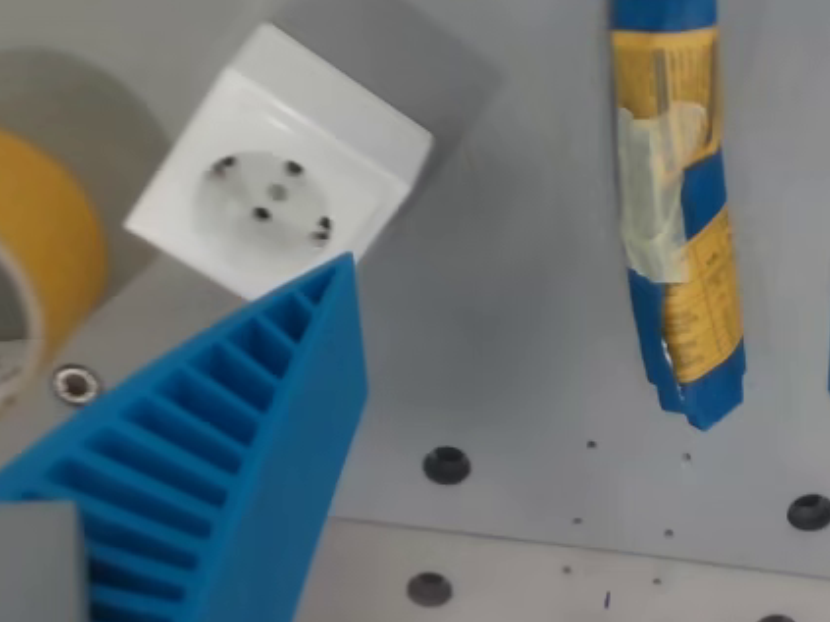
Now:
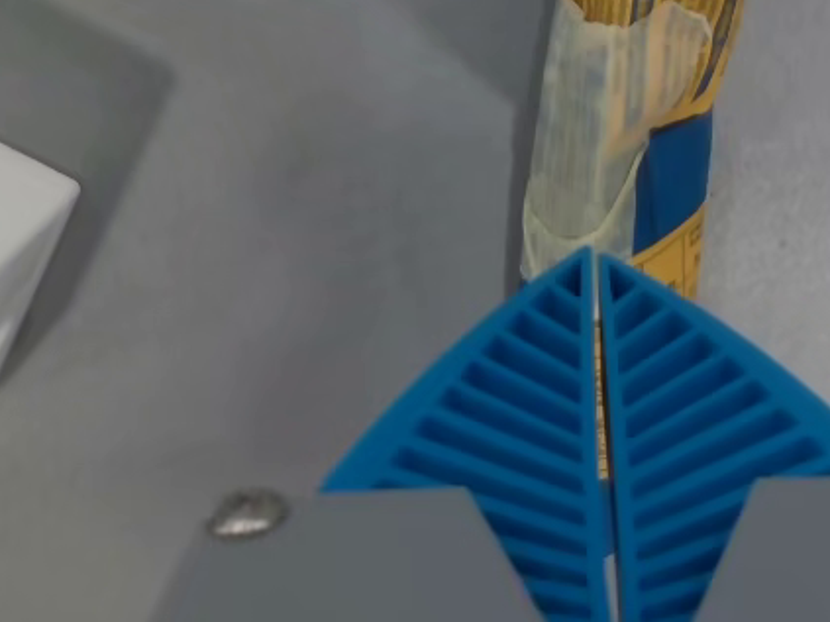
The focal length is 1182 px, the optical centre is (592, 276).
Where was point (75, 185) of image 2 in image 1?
[433, 139]
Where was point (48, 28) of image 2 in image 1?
[439, 41]
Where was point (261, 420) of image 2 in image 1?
[512, 300]
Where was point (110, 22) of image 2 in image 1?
[477, 41]
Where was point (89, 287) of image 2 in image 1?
[424, 203]
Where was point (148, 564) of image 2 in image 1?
[416, 392]
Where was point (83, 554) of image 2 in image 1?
[376, 382]
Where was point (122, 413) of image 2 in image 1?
[425, 287]
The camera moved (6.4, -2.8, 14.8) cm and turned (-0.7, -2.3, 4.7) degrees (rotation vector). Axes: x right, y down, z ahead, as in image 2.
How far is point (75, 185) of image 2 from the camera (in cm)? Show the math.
In image 1: (433, 139)
Lens distortion: small
Without the rotation = (433, 139) rotated by (0.7, 2.3, -4.7) degrees = (470, 137)
Shift in x = 470 - 75 = 395 px
Pixels from centre = 470 - 592 = -122 px
Depth = (focal length * move right - pixels from centre * move ahead) / shift = (1182 * 6.4 - (-122) * 14.8) / 395 = (7564.8 - (-1805.6)) / 395 = 9370.4 / 395 = 23.7 cm
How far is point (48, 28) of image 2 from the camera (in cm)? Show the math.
In image 1: (439, 41)
Lens distortion: small
Without the rotation = (439, 41) rotated by (0.7, 2.3, -4.7) degrees = (467, 38)
Shift in x = 467 - 48 = 419 px
Pixels from centre = 467 - 592 = -125 px
Depth = (focal length * move right - pixels from centre * move ahead) / shift = (1182 * 6.4 - (-125) * 14.8) / 419 = (7564.8 - (-1850)) / 419 = 9414.8 / 419 = 22.5 cm
